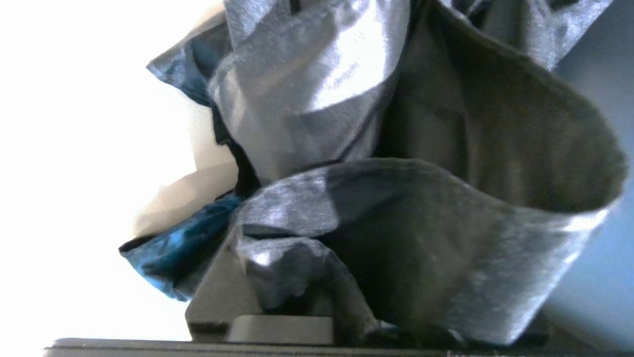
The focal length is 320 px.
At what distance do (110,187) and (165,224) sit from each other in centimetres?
4.4

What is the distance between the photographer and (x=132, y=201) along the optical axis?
0.688 ft

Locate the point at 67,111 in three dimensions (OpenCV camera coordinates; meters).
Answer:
(-0.139, -0.038, 0.174)

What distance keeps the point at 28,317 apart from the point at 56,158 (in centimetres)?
11.2

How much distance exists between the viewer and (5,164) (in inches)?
6.62

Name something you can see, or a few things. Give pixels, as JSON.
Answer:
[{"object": "grey-black cloth", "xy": [421, 248]}]

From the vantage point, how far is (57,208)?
189 mm

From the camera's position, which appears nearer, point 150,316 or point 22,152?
point 22,152

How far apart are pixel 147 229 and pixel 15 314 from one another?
9.2 centimetres

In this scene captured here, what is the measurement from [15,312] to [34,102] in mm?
136

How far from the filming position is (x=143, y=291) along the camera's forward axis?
0.242 m

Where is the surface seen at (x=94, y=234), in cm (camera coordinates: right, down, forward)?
(-14.7, 3.6, 20.7)

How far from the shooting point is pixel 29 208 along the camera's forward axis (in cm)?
18.2

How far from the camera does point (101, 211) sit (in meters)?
0.203

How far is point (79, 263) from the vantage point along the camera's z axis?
20.9 centimetres

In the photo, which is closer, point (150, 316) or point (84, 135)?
point (84, 135)

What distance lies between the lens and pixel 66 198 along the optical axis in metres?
0.190
